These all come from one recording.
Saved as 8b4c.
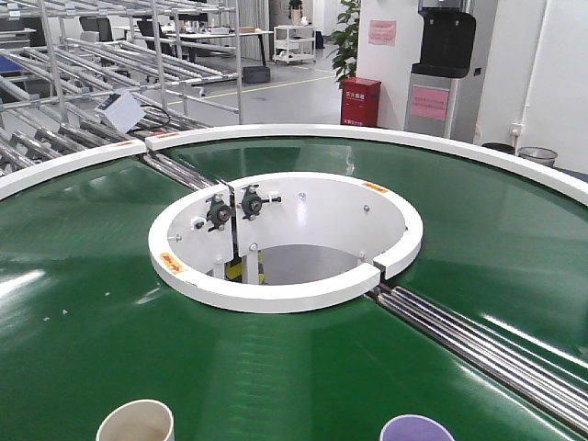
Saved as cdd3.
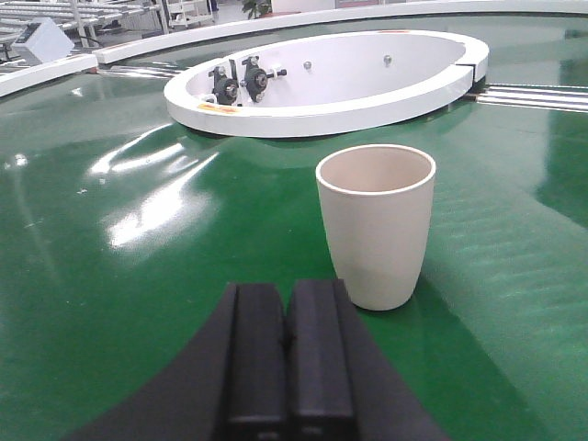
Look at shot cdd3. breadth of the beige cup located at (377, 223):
7 centimeters
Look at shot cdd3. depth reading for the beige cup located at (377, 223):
28 centimeters
